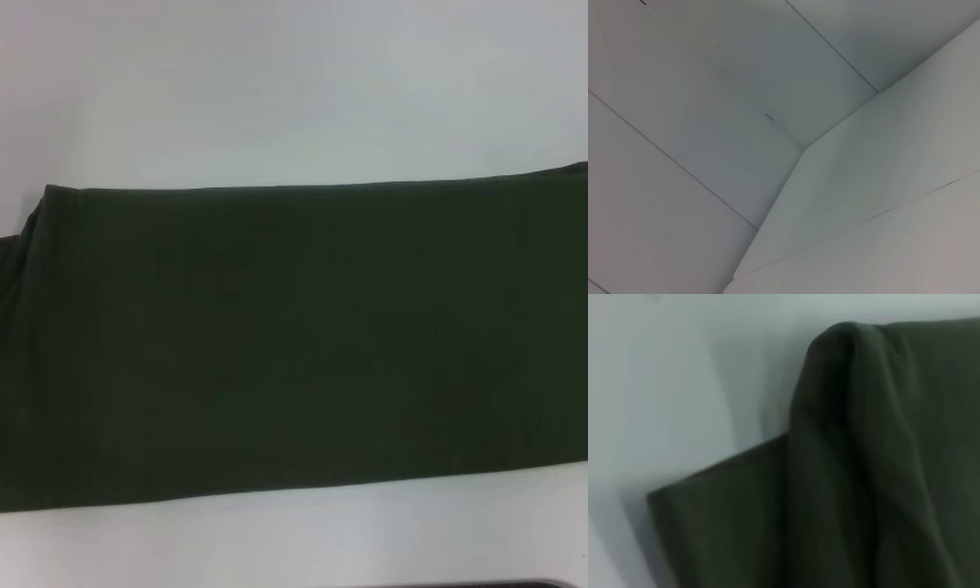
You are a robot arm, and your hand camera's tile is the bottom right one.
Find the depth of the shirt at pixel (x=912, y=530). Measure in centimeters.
23.5 centimeters.

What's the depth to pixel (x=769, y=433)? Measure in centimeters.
23.7 centimeters.

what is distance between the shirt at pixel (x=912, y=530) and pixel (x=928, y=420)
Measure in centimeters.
4.5 centimeters.

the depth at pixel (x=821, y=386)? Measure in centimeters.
24.1 centimeters.

